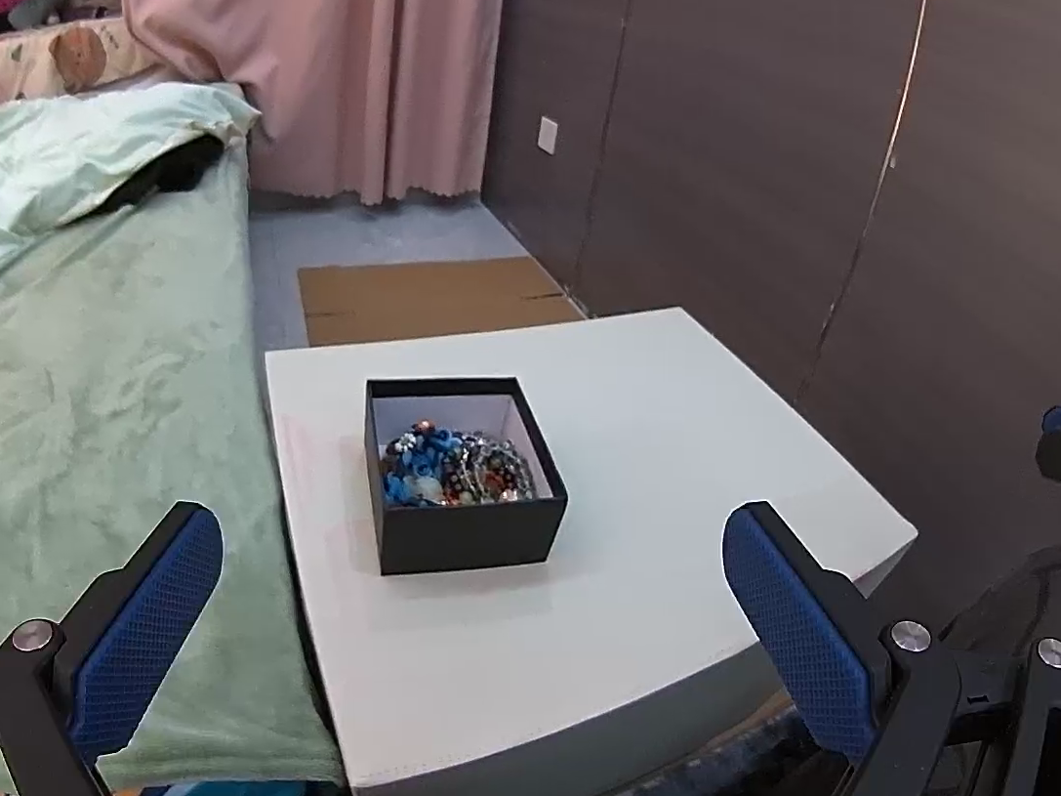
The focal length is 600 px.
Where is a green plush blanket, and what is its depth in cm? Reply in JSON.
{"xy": [21, 381], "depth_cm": 41.9}
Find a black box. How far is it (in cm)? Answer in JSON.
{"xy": [417, 539], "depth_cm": 31.9}
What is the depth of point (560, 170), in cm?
158.3
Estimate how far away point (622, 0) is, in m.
1.22
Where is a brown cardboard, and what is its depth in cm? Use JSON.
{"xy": [433, 297], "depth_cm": 153.3}
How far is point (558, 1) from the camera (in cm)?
148.0
